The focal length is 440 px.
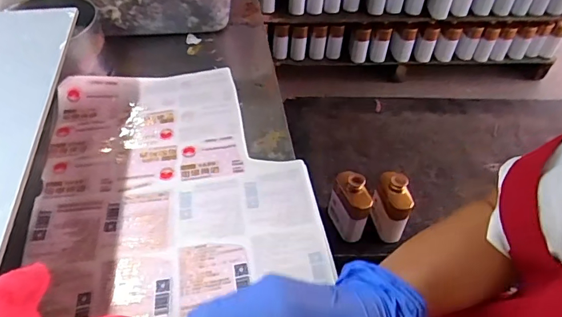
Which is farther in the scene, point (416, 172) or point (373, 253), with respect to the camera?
point (416, 172)

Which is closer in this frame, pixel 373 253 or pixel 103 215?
pixel 103 215

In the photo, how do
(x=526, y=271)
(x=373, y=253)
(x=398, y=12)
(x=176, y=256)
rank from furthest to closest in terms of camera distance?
(x=398, y=12) → (x=373, y=253) → (x=176, y=256) → (x=526, y=271)

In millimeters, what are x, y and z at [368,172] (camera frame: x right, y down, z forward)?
(246, 40, 1244)

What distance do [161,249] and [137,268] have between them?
0.029 meters

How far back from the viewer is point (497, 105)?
4.755 feet

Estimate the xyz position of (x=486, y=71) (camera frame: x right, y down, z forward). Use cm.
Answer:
(77.6, -32.7, 166.4)

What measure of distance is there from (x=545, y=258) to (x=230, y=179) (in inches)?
12.50

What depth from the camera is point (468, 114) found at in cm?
138.5

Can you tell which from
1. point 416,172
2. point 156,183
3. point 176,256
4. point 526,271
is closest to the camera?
point 526,271

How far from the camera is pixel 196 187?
1.644ft

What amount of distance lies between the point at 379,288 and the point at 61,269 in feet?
1.054

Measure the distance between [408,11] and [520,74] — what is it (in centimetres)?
55.7

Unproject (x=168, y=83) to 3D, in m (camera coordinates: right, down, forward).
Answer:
(-0.161, -0.107, 0.627)

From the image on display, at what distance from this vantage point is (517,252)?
0.329 m

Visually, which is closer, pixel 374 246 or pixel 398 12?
pixel 374 246

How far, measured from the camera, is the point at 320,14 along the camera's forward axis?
1454mm

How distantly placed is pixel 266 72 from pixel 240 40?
91mm

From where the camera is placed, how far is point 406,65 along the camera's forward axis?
1581mm

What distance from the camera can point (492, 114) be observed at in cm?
140.7

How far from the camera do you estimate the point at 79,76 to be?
60.2cm

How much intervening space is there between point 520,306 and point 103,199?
414 mm

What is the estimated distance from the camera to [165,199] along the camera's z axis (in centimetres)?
48.6
